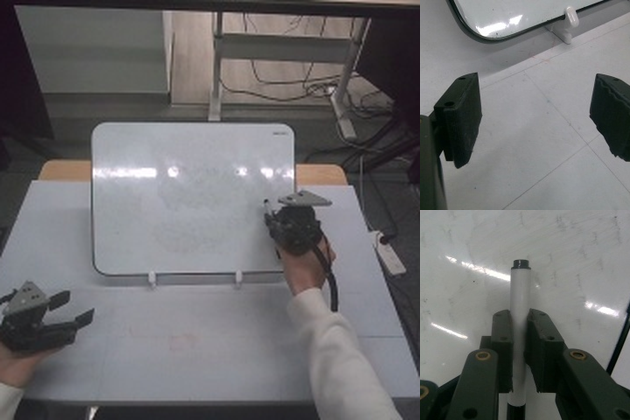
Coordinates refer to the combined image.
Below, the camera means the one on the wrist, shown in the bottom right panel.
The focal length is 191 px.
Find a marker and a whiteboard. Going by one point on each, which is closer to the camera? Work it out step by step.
Marker: at (518, 328), depth ≈ 9.2 cm
Whiteboard: at (425, 289), depth ≈ 12.5 cm
Compare the depths: 9.2 < 12.5
Closer: marker
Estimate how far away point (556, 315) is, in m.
0.11
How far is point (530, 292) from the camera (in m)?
0.10
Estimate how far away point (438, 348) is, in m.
0.12
